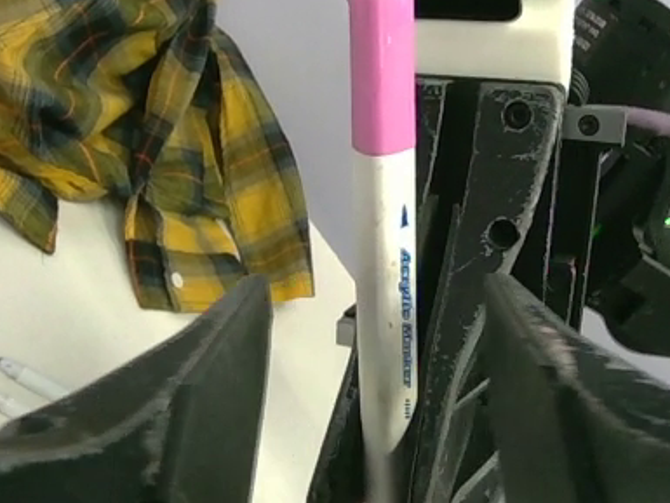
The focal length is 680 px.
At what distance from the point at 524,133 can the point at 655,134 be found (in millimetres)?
100

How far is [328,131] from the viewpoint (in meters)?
0.845

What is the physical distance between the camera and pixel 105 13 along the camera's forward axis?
45.9 centimetres

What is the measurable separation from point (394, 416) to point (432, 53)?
102 millimetres

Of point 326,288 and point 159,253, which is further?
point 326,288

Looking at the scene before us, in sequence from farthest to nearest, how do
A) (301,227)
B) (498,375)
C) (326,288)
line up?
(326,288)
(301,227)
(498,375)

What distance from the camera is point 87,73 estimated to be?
0.507 meters

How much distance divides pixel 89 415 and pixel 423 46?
151mm

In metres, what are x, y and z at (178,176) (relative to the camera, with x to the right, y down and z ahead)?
(-0.129, -0.063, 0.571)

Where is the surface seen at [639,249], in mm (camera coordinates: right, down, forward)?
(118, -1, 255)

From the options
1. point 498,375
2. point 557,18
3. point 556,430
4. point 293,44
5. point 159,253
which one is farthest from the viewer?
point 293,44

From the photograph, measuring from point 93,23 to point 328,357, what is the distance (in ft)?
1.066

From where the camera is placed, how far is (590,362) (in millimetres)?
90

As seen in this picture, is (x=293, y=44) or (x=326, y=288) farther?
(x=293, y=44)

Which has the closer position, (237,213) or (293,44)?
(237,213)

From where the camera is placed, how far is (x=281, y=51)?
861 mm

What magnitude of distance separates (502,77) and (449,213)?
1.62 inches

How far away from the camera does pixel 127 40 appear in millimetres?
522

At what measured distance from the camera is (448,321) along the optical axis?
114 mm

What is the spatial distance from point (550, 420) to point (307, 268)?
526 millimetres

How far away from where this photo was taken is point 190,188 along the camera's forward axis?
580mm

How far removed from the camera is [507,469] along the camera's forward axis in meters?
0.055

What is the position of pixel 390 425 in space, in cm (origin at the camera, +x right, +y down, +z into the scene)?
(1.3, 3.9, 15.7)
